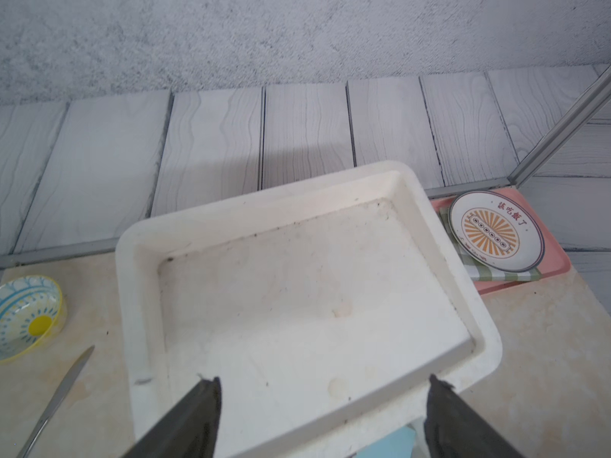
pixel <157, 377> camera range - 7.1 in
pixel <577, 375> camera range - 16.7 in
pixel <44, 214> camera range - 18.0 in
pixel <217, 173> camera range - 18.2 in
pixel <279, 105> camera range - 20.7 in
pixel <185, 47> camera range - 18.2 in
